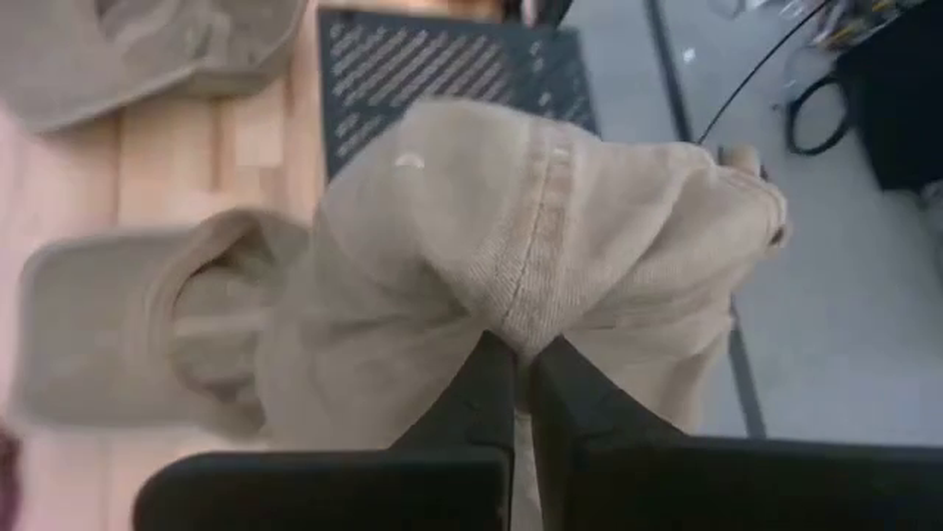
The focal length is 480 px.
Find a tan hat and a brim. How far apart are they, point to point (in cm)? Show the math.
Tan hat: at (96, 53), depth ≈ 42.7 cm
Brim: at (77, 388), depth ≈ 36.2 cm
Offset in the image plane ≈ 28.8 cm
Depth offset = 42.7 - 36.2 = 6.5 cm
Distance = √(offset in the image plane² + depth offset²) = √(28.8² + 6.5²) = 29.5 cm
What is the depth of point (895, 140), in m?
1.803
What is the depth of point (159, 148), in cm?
42.8
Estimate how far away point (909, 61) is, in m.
1.718
